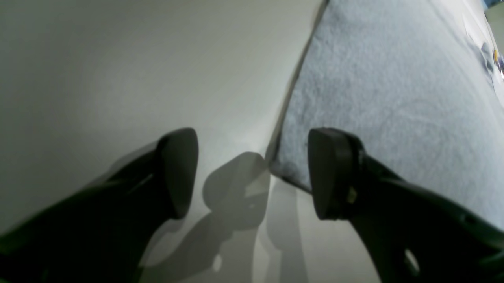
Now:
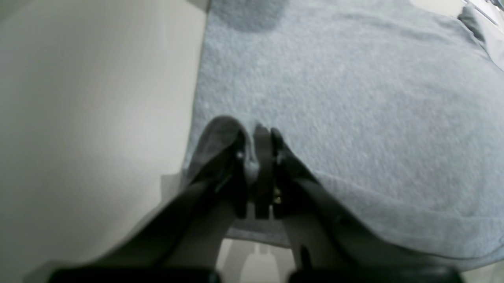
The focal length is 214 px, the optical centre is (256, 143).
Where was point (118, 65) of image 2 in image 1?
out of view
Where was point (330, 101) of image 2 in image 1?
[401, 57]
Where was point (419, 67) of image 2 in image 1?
[458, 70]
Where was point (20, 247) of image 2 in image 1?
[116, 24]
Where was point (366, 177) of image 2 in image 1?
[419, 129]
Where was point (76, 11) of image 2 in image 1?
out of view
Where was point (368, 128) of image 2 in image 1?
[423, 93]
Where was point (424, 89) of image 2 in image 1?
[460, 87]
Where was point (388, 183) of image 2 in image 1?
[432, 142]
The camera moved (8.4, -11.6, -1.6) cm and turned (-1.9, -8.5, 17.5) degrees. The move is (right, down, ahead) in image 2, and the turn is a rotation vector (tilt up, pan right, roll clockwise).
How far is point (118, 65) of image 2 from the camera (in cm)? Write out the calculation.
Same point in image 1: out of view, so can't triangulate
Depth by eye ≈ 19.3 cm
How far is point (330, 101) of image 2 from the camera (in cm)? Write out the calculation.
Same point in image 1: (401, 57)
Lens distortion: small
Corrected for the turn = (401, 57) rotated by (1.9, 8.5, -17.5) degrees = (416, -12)
Disparity in y = -12 − 101 = -113 px
Pixels from centre = -12 − 143 = -155 px
Depth = (focal length × move down − pixels from centre × move ahead) / disparity = (214 × (-11.6) − (-155) × (-1.6)) / (-113) = (-2482.4 − 248) / (-113) = -2730.4 / (-113) = 24.2 cm
